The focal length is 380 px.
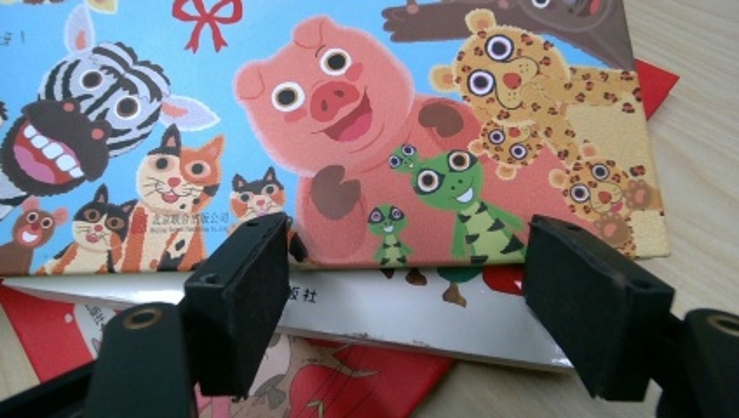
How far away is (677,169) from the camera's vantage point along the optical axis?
149mm

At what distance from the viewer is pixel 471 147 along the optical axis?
94 mm

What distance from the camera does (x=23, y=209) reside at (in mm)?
94

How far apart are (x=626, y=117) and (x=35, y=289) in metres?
0.156

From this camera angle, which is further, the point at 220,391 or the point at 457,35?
the point at 457,35

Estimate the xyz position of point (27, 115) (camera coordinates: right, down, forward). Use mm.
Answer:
(-91, -25, 100)

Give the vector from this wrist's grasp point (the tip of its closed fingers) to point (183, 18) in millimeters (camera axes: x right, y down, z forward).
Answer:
(-67, -67, 7)

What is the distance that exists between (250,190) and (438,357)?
70 mm

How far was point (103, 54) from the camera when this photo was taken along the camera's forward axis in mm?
103

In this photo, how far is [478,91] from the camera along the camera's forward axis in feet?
0.319

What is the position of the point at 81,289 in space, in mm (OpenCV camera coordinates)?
(-72, 20, 93)

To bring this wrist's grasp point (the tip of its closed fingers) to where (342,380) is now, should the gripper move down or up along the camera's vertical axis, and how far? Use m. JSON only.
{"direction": "down", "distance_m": 0.042}

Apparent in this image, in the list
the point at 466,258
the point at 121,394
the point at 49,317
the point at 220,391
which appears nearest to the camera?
the point at 121,394

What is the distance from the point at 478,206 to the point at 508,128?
0.022 metres

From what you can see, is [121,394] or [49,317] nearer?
[121,394]

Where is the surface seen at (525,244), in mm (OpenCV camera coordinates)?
(37, 9, 89)

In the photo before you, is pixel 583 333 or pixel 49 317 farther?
pixel 49 317

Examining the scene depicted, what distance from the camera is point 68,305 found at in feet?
0.397

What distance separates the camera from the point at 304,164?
0.095m

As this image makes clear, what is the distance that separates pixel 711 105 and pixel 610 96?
0.372 feet

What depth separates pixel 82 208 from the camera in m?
0.094

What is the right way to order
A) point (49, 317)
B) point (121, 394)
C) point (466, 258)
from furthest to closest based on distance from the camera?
point (49, 317) > point (466, 258) > point (121, 394)

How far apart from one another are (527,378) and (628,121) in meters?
0.078

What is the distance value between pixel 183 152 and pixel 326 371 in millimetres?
71

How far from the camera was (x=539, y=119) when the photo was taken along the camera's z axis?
0.313 ft

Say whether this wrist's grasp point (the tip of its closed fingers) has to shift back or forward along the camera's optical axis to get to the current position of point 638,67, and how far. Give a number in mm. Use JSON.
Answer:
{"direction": "forward", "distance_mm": 51}

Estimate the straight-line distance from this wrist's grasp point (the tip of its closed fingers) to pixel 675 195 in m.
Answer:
0.113
